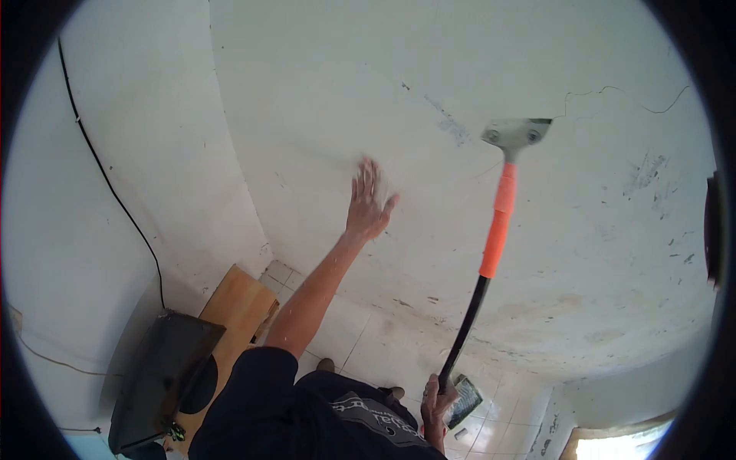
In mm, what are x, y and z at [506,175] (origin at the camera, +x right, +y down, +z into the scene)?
(197, -76, 276)

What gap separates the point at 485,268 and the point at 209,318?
1.210 m

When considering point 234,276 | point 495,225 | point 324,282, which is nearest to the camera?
point 495,225

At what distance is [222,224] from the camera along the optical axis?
868 mm

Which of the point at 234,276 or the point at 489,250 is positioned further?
the point at 234,276

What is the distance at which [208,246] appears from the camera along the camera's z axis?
2.758ft

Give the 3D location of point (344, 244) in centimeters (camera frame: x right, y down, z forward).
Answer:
(-3.8, 2.7, 46.9)

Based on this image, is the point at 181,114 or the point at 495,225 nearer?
the point at 495,225

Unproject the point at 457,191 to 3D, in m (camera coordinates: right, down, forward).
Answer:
(0.195, -0.081, 0.459)

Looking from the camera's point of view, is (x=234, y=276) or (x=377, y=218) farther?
(x=234, y=276)

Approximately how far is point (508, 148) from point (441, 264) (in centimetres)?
49.4

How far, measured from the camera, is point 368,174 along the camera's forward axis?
20.48 inches

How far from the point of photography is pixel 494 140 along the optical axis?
281 mm

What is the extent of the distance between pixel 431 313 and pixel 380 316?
1.534ft

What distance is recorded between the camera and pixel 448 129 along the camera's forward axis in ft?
1.191

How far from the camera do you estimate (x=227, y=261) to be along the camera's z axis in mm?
1049

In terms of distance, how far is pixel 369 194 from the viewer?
524 mm

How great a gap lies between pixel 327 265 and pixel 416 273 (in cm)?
47.7

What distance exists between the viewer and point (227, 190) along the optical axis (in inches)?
31.35

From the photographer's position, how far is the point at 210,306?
38.51 inches

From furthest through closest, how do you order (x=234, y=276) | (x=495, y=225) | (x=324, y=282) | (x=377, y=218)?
(x=234, y=276), (x=377, y=218), (x=324, y=282), (x=495, y=225)

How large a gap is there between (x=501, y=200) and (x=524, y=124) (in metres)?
0.117

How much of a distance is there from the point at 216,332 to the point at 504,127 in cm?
122.0
